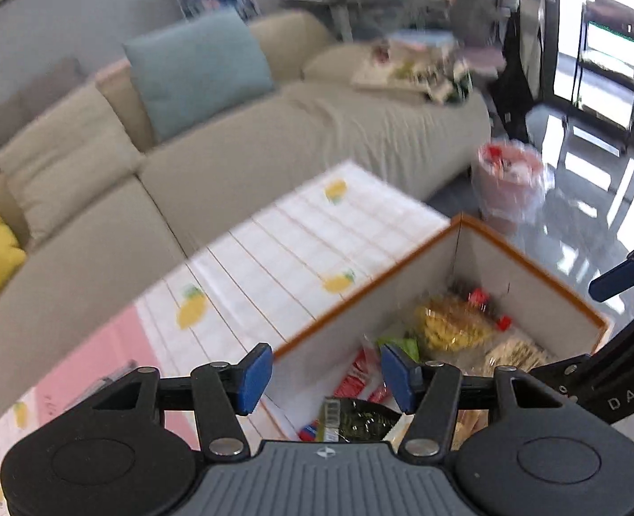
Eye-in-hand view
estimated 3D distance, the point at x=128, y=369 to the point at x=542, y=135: 82.9 inches
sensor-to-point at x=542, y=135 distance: 59.0 inches
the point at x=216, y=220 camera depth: 24.3 inches
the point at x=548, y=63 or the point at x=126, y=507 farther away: the point at x=548, y=63
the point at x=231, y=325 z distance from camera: 17.4 inches
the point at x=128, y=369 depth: 16.4 inches
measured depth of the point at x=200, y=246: 23.1 inches
